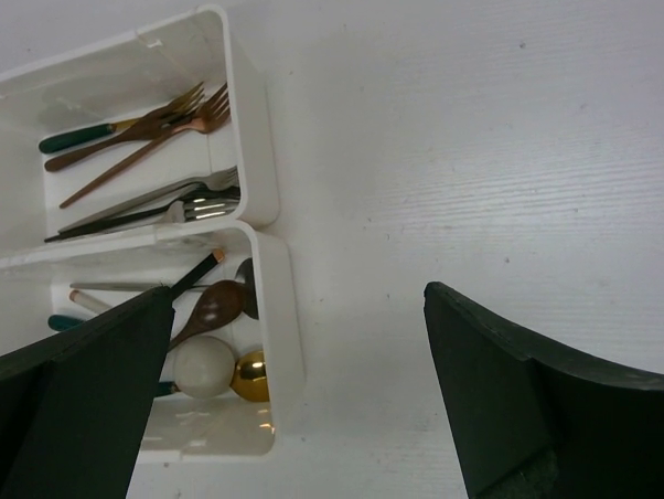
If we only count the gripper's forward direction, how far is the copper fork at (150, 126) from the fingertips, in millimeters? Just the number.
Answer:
239
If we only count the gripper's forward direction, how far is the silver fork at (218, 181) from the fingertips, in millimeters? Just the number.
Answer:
183
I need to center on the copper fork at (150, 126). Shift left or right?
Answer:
left
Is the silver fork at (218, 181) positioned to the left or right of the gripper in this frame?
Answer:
left
